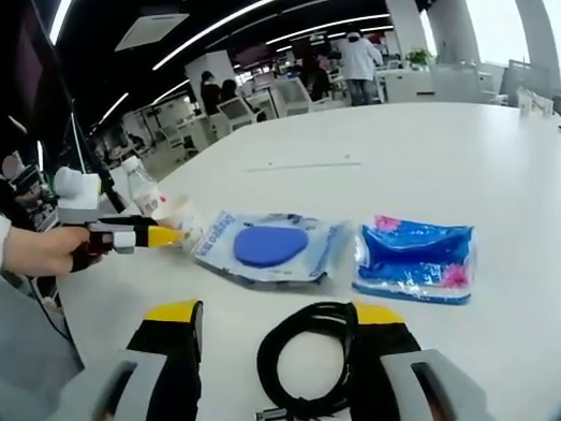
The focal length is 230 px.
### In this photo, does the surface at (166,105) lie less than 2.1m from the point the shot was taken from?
no

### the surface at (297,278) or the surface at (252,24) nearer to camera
the surface at (297,278)

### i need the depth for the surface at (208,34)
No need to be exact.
roughly 3.8m

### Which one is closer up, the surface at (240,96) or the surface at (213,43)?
the surface at (240,96)

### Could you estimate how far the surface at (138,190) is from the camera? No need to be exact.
roughly 0.3m

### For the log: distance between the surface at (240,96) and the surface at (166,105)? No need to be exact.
roughly 3.2m

